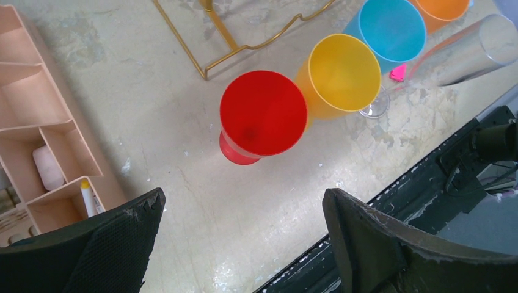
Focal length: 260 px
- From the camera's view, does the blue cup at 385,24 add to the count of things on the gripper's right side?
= yes
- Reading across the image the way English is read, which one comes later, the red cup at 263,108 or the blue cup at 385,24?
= the blue cup
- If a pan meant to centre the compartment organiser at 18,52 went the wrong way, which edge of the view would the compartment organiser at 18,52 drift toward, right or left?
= left
